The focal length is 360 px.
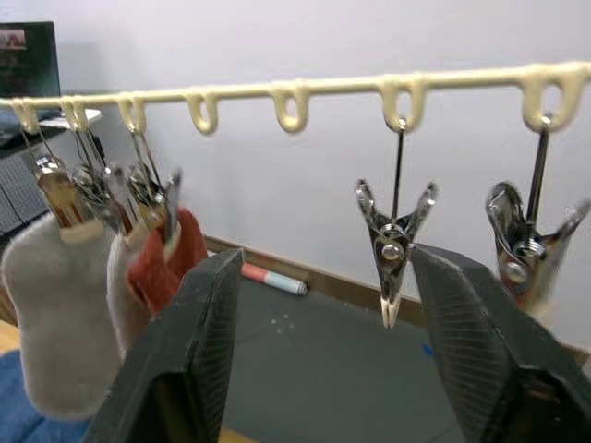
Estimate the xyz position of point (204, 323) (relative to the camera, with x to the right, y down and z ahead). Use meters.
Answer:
(-0.017, 0.020, 0.067)

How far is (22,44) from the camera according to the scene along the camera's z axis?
104.0cm

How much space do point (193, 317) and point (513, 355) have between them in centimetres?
5.7

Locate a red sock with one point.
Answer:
(180, 250)

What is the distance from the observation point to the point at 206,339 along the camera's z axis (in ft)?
0.22

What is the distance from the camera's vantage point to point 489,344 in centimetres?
6.5

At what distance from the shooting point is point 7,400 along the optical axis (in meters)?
0.29

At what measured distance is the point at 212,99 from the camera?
17.6 centimetres

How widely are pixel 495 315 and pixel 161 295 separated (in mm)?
143

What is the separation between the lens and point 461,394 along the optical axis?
0.08 meters

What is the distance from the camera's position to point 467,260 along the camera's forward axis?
0.09 m

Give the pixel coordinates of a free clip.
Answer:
[392, 244]

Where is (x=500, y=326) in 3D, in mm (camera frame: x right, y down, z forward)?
(37, 19, 64)

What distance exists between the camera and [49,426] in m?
0.27
